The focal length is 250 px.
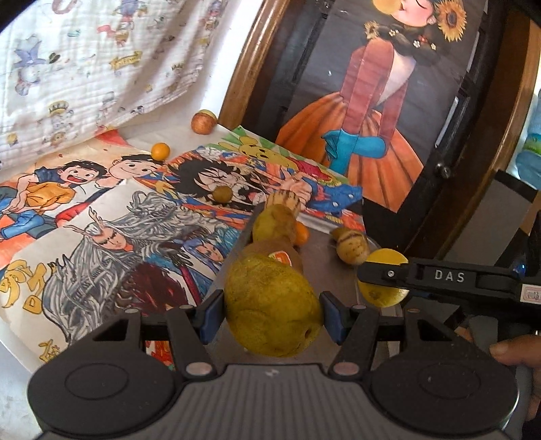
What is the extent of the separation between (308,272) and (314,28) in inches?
34.88

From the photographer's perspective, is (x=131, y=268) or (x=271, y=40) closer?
(x=131, y=268)

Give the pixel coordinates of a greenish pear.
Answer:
(270,304)

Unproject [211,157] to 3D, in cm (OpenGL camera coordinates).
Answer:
(-12.6, 15.8, -48.6)

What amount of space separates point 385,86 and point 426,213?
0.561m

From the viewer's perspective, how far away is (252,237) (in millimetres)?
278

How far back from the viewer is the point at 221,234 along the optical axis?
0.279 metres

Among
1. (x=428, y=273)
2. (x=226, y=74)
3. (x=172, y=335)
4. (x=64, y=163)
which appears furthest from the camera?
(x=226, y=74)

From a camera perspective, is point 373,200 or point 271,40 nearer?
point 271,40

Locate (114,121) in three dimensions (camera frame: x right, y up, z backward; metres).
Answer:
(-0.272, 0.195, -0.336)

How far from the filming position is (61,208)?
0.204 meters

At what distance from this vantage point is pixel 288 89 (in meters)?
0.808

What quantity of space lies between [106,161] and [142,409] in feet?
1.322

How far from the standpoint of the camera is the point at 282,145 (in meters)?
0.920

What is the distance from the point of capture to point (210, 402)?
1.80 inches

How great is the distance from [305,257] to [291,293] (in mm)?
193

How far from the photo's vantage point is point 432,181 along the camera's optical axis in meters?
0.879

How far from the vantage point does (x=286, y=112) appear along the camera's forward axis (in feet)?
2.800
